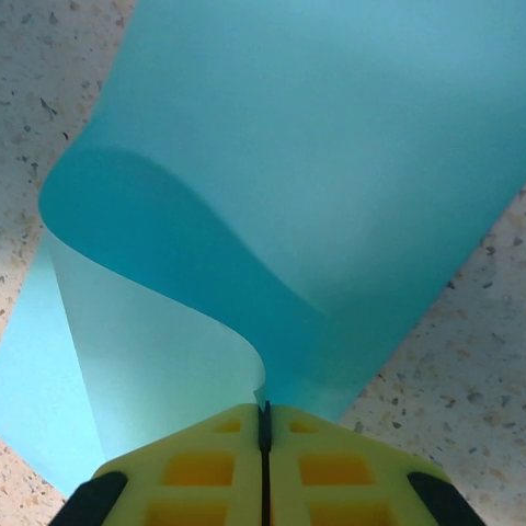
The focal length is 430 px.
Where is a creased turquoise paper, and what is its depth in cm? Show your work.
Position in the image: (285, 170)
Edge pixels: (112, 71), (420, 314)
Size in the image = √((420 - 112)² + (314 - 71)²) = 392 px
True size ≈ 9.6 cm
Depth = focal length · true size / size in the image = 430 · 9.6 / 392 = 10.5 cm
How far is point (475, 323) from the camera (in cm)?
9.1
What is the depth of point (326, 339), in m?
0.101
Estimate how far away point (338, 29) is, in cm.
9.0
